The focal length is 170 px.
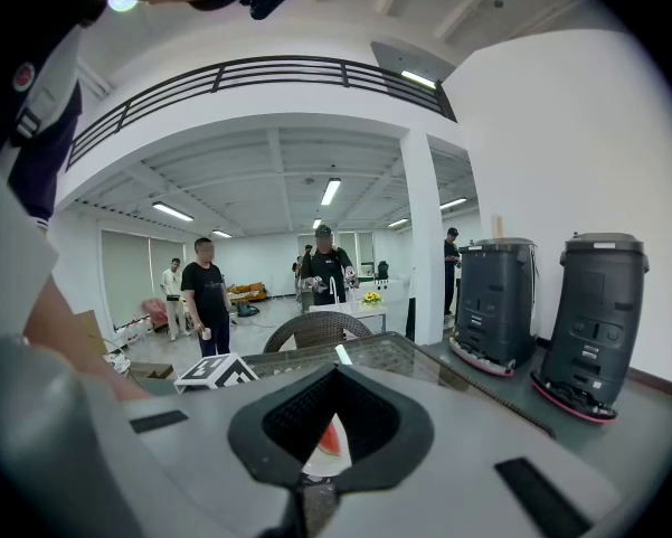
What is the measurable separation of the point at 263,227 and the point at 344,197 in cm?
240.3

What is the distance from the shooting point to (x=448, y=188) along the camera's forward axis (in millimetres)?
3238

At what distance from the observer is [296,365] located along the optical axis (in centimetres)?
47.7

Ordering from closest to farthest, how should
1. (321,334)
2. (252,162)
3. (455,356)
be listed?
1. (321,334)
2. (455,356)
3. (252,162)

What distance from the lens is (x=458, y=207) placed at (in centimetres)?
394.7

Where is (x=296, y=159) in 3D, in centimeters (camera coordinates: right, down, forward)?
(-57.5, -162.1, 224.0)

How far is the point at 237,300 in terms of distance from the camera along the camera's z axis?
422.5 centimetres

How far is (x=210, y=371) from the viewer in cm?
14.2

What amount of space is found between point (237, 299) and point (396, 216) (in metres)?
5.078

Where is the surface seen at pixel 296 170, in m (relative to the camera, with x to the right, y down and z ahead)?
(-0.646, -1.634, 2.565)

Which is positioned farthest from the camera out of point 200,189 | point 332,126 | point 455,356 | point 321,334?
point 200,189

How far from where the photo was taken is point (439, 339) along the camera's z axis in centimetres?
150.0

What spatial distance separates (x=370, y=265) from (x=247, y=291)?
3769mm

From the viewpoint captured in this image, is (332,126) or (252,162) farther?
(252,162)

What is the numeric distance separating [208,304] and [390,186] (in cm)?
381.0

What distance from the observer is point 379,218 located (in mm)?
4735

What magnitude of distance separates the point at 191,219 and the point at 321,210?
3167mm

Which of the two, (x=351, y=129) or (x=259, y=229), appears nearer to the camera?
(x=351, y=129)

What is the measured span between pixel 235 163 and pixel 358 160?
1.836 m

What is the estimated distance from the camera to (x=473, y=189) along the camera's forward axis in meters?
3.075

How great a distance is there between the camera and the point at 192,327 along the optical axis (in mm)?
3114

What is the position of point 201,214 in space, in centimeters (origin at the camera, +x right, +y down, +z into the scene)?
(-315.4, -133.5, 331.2)
